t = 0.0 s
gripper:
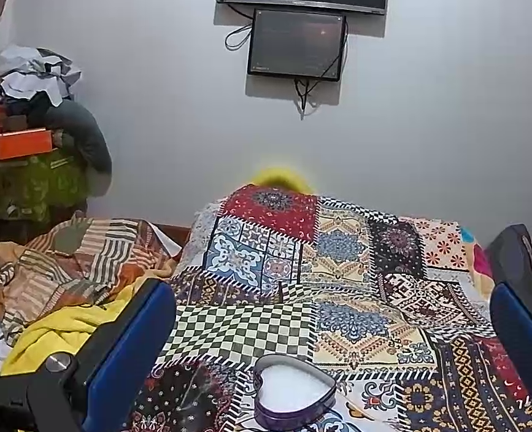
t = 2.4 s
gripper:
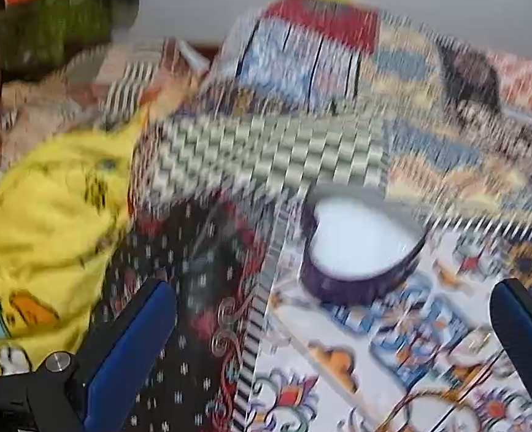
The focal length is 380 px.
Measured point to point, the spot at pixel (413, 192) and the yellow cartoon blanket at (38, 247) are 40 centimetres apart.
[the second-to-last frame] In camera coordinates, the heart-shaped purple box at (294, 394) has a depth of 41 centimetres.
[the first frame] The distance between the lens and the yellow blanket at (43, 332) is 52 centimetres.
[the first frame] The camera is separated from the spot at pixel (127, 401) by 9 centimetres.
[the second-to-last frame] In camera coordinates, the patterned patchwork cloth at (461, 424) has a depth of 37 centimetres.
